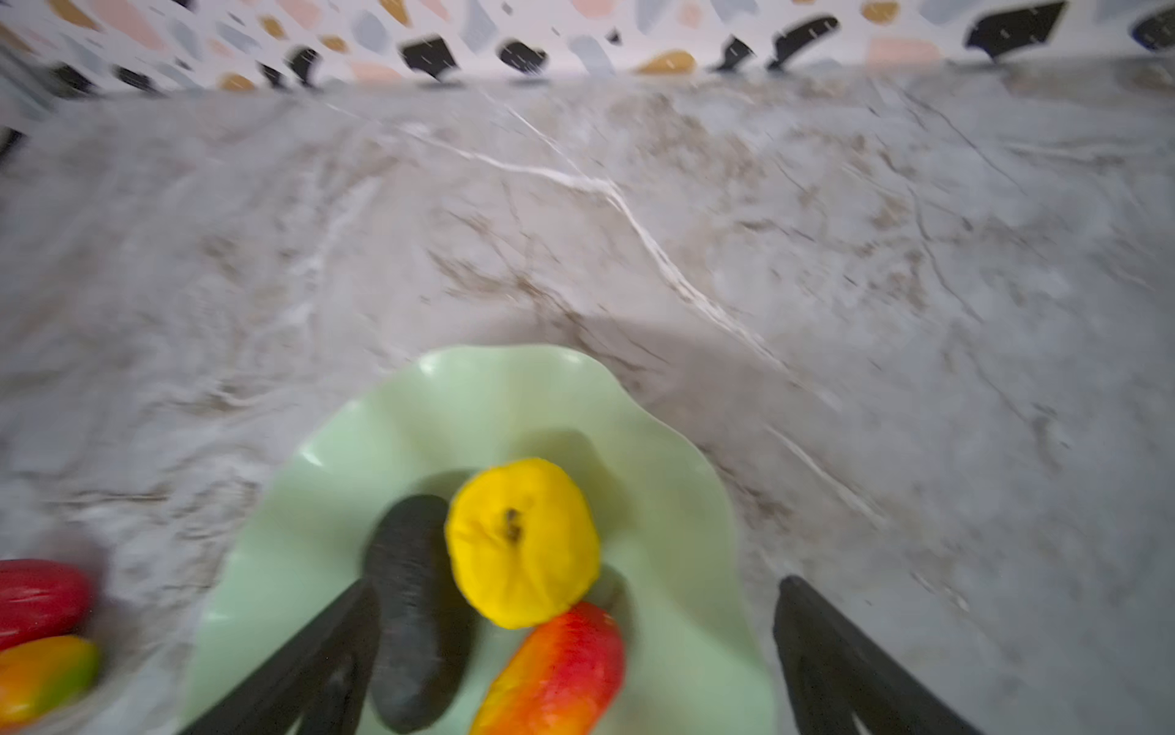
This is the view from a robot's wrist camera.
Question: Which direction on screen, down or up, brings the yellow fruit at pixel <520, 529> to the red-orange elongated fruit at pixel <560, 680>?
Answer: Down.

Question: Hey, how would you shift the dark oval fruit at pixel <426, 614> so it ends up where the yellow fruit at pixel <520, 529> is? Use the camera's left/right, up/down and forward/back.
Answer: 42 mm to the right / 38 mm up / 11 mm back.

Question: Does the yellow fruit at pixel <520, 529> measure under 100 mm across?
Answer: Yes.

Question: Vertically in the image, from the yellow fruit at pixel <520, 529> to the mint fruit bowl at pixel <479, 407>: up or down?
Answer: Up.

